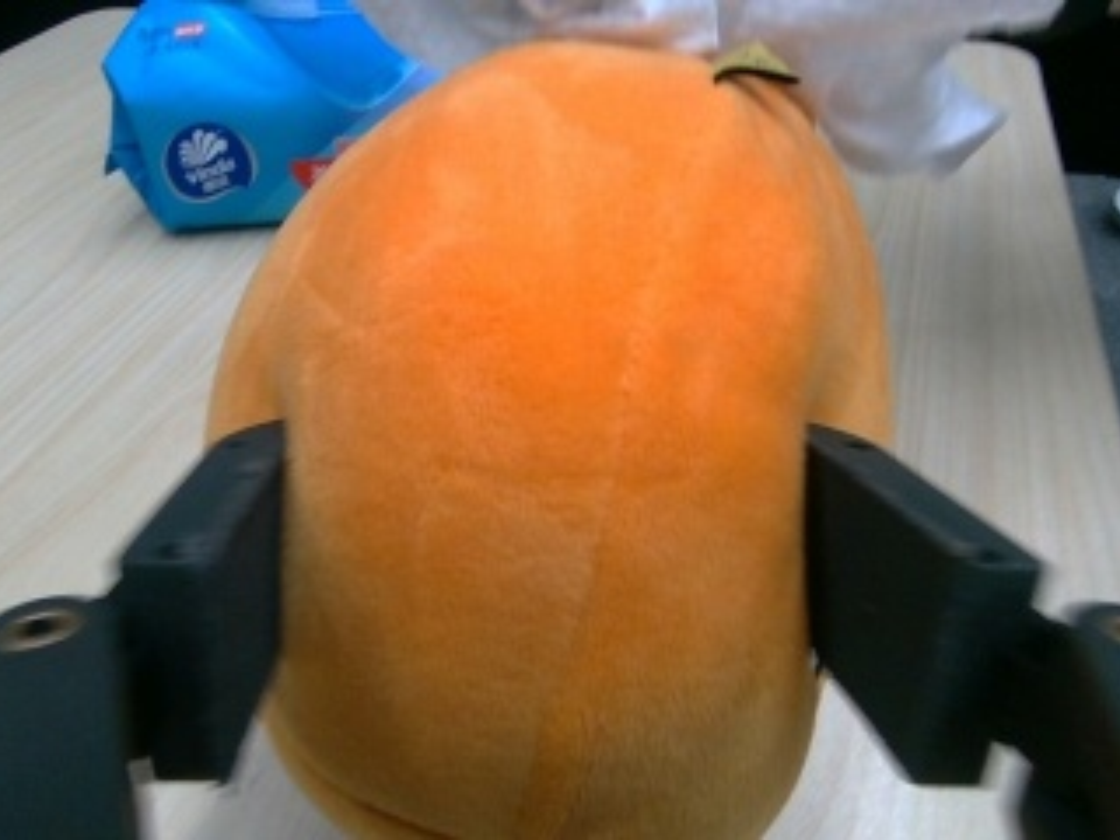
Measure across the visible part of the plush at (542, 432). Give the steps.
Actual size ≈ 9.8 cm
Edge pixels: (208, 432), (890, 432)
Apparent size = 890 - 208 = 682 px
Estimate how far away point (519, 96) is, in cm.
9.0
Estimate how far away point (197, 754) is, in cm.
6.9
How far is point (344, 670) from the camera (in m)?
0.08
